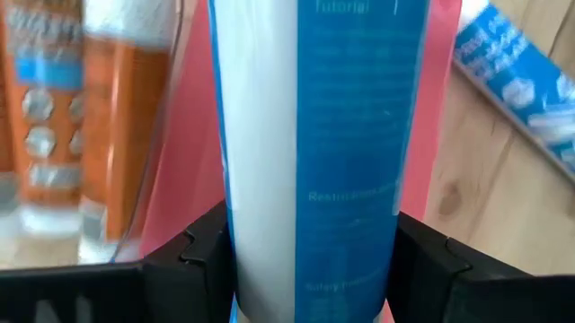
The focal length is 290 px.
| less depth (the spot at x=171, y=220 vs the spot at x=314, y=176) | spot at x=314, y=176 |
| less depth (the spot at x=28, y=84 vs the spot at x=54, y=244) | spot at x=28, y=84 |
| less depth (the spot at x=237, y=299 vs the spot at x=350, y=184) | spot at x=350, y=184 |
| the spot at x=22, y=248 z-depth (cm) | 26 |
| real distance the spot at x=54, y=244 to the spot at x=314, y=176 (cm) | 30 |
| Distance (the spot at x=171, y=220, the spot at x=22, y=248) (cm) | 14 |
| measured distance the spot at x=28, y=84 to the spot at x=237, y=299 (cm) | 20 |
